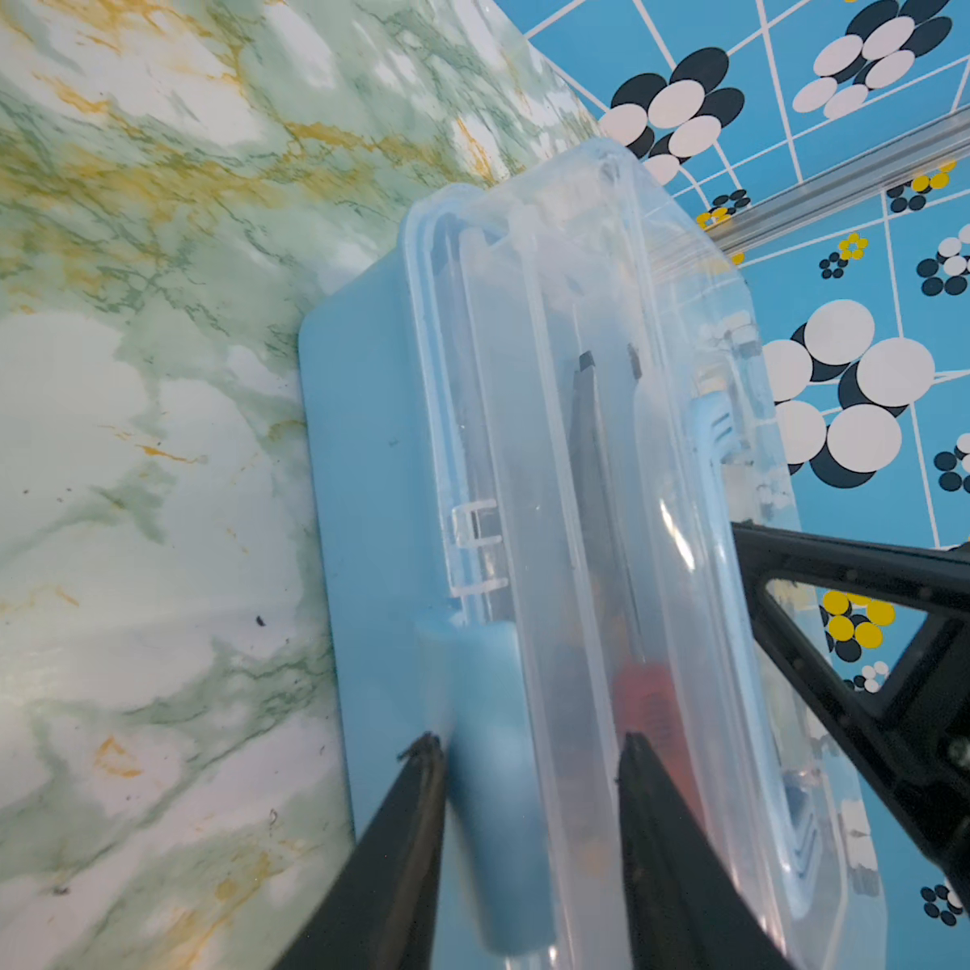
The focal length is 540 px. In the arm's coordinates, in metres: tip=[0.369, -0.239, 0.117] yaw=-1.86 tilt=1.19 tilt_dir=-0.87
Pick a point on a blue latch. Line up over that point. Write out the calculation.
Blue latch: pixel (494, 799)
Spot straight below the gripper: (524, 763)
Gap right in the image ≈ -0.005 m
Gap up in the image ≈ -0.005 m
Image right, in the arm's axes = (cos(yaw), sin(yaw)) = (cos(-1.86), sin(-1.86)) = (-0.285, -0.958)
Image up, in the arm's axes = (-sin(yaw), cos(yaw)) = (0.958, -0.285)
Move = gap right · image right + gap up · image up = -0.005 · (-0.285, -0.958) + (-0.005) · (0.958, -0.285) = (-0.003, 0.006) m
Target = tip + move = (0.369, -0.239) + (-0.003, 0.006) = (0.366, -0.233) m
Length of the move = √((-0.003)² + 0.006²) = 0.007 m
Lined up to begin with (within 0.02 m)? 0.007 < 0.02, so yes
